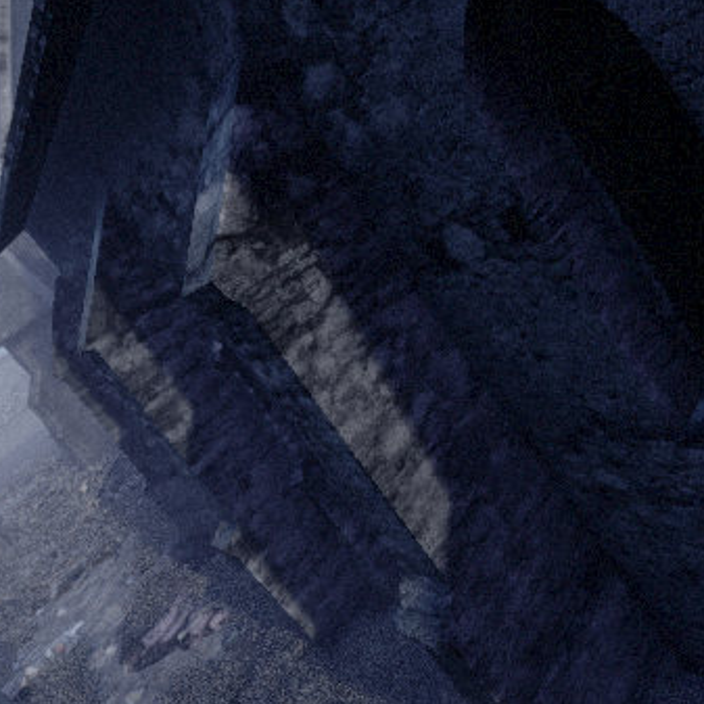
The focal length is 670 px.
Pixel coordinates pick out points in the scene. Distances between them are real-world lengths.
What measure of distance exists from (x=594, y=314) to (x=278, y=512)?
5.94 metres

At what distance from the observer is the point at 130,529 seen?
20320 millimetres

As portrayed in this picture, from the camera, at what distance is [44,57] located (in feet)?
17.5

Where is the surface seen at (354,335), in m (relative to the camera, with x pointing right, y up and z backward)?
(0.03, 0.13, -4.48)

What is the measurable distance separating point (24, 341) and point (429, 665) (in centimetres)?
2977

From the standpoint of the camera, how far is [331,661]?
28.2ft

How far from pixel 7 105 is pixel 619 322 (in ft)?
37.7

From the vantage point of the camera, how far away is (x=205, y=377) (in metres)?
8.37

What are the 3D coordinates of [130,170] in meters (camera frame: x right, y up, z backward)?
(-2.22, 1.89, -6.94)

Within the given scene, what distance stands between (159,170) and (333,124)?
288 centimetres

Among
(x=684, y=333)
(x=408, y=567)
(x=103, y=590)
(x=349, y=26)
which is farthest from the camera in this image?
(x=103, y=590)

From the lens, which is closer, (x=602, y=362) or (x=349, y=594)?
(x=602, y=362)

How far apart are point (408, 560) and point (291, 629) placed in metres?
5.40

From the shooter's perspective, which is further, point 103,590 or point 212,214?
point 103,590

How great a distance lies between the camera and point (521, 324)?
412 centimetres

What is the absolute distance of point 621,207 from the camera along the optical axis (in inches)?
134

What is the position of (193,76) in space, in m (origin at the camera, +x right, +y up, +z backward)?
(-1.15, 2.05, -4.90)

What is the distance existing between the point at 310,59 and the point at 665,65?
7.07ft

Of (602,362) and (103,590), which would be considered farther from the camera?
(103,590)

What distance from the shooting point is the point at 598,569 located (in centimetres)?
531

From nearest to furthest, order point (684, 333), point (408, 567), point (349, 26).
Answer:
1. point (349, 26)
2. point (684, 333)
3. point (408, 567)

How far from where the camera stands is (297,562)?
344 inches

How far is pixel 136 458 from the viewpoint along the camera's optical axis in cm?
1300
